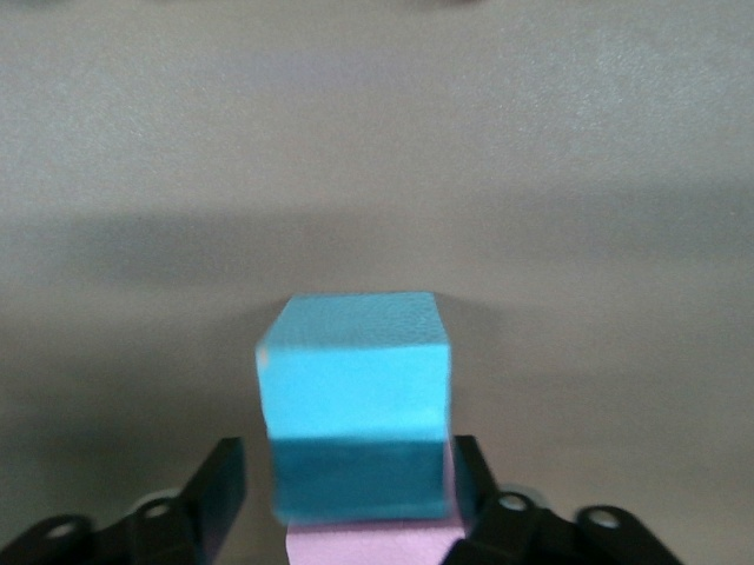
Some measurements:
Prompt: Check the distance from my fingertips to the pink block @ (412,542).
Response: Roughly 37 millimeters.

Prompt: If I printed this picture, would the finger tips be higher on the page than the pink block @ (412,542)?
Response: Yes.

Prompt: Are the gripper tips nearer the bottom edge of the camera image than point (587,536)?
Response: No.

